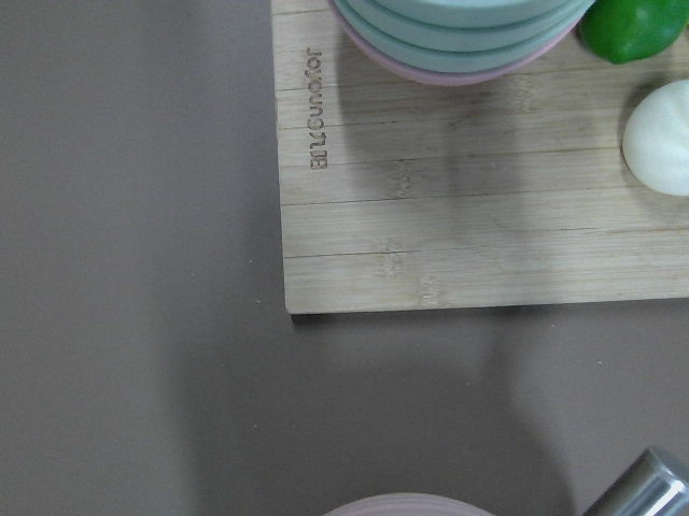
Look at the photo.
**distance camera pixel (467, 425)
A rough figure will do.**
Approximately 298 millimetres.

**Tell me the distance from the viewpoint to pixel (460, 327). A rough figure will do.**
Approximately 296 millimetres.

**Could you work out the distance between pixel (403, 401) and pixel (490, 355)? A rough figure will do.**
Approximately 59 millimetres.

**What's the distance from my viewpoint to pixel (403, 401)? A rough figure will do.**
Approximately 301 millimetres.

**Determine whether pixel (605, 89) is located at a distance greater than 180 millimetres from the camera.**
Yes.

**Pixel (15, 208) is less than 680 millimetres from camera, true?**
Yes.

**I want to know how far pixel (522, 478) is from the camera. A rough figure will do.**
Approximately 296 millimetres.

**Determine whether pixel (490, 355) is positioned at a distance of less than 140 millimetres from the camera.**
No.

